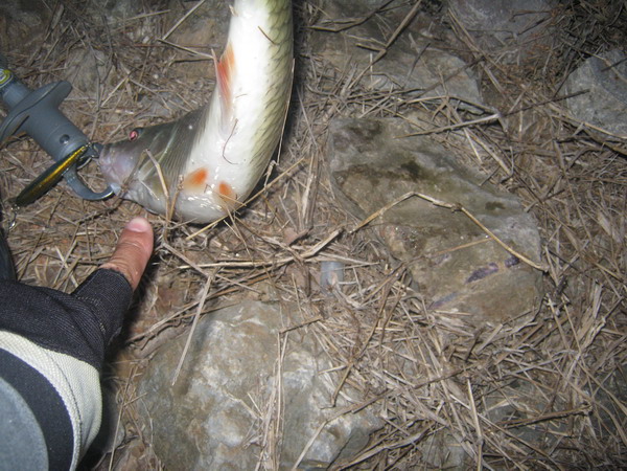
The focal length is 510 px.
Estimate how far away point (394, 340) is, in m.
0.336
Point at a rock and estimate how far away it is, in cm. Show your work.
Position in the image: (432, 227)
Edge pixels: (333, 120), (532, 309)
Apparent size = sqrt((532 - 333)^2 + (309 - 120)^2) = 274 px
Actual size ≈ 19.0 cm
Depth = focal length * actual size / apparent size = 510 * 19.0 / 274 = 35.4 cm
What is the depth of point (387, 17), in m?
0.459
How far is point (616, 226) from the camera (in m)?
0.398
